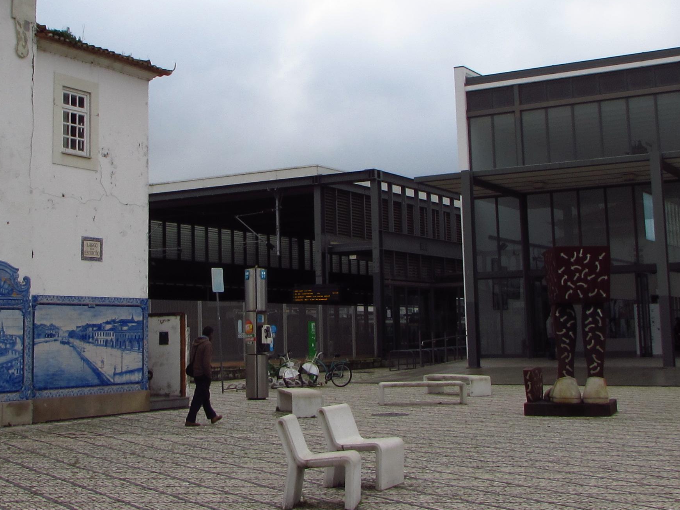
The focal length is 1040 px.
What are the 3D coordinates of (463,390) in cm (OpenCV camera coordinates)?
(238, 261, 2101)

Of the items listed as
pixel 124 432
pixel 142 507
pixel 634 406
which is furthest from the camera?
pixel 634 406

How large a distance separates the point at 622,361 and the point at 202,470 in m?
22.1

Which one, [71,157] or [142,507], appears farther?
[71,157]

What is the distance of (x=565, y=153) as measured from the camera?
1379 inches

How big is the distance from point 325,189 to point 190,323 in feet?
36.5

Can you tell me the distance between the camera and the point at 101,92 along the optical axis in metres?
18.9

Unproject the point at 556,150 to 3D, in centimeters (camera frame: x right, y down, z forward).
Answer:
(716, -352, 3517)

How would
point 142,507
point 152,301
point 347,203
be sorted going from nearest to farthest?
point 142,507
point 152,301
point 347,203

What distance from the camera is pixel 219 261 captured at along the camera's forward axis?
46.2 m

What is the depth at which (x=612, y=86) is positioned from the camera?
1356 inches

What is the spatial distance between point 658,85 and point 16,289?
23.9 m

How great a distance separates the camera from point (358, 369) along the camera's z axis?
3552 cm

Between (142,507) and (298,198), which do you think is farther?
(298,198)

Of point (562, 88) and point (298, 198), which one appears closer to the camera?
point (562, 88)

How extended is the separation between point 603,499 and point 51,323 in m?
10.8

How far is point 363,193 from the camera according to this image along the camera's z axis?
43331 millimetres

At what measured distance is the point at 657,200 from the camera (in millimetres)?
28839

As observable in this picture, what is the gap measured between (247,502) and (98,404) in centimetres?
960

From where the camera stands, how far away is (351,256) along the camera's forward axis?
48720mm

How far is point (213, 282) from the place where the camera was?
23991 millimetres

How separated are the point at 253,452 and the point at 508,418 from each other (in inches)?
237

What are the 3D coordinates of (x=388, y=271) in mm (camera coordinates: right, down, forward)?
(1796, 601, 39940)
